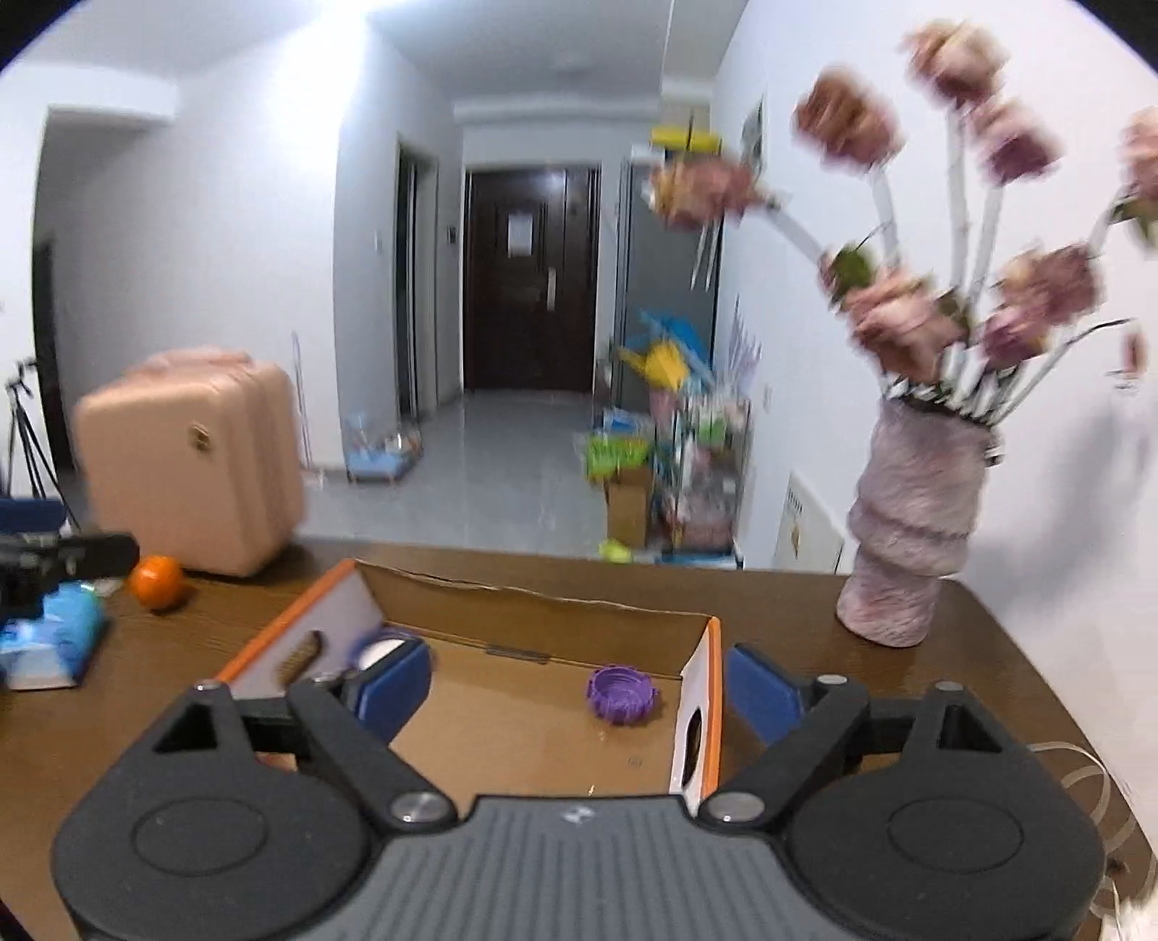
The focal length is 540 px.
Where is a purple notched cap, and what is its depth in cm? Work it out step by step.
Pixel: (621, 693)
Edge pixels: (585, 695), (659, 695)
Apparent span = 659 - 585 = 74 px
Real span ≈ 5.9 cm
Distance from the camera = focal length × real span / apparent span = 540 × 5.9 / 74 = 43.1 cm
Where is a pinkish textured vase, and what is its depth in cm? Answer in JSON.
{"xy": [914, 521], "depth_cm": 42.1}
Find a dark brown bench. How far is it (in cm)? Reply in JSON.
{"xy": [167, 673], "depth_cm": 39.2}
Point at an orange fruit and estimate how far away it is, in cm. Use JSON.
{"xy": [156, 581], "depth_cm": 46.1}
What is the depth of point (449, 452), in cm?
337.6
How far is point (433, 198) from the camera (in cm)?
356.1
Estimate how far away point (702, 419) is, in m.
1.892
